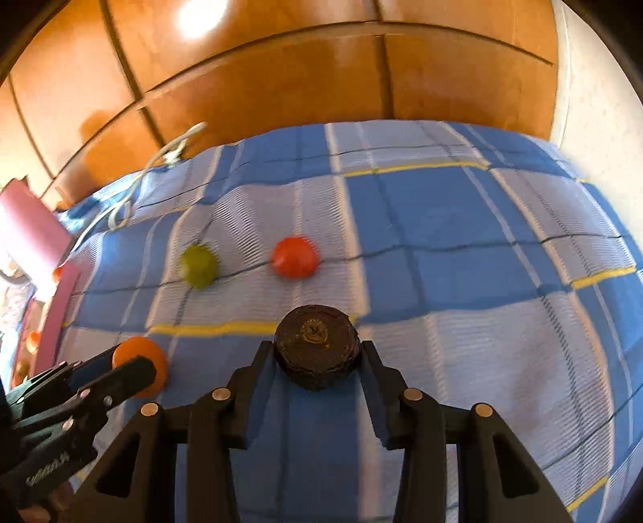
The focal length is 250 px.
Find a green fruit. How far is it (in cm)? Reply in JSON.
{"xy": [197, 262], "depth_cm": 16.2}
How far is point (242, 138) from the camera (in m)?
0.341
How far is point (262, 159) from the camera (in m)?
0.271
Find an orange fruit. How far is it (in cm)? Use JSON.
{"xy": [139, 345], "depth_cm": 12.4}
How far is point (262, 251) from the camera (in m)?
0.185
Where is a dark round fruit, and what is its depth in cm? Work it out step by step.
Position in the image: (316, 338)
Opposite edges: (280, 365), (351, 324)
Apparent size = sqrt((351 - 280)^2 + (365 - 324)^2) = 82 px
Actual size ≈ 3.7 cm
Depth = focal length * actual size / apparent size = 250 * 3.7 / 82 = 11.3 cm
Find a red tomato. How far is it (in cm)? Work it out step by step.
Position in the image: (295, 256)
Opposite edges: (272, 257), (319, 257)
Apparent size = 319 - 272 = 47 px
Actual size ≈ 3.1 cm
Depth = focal length * actual size / apparent size = 250 * 3.1 / 47 = 16.5 cm
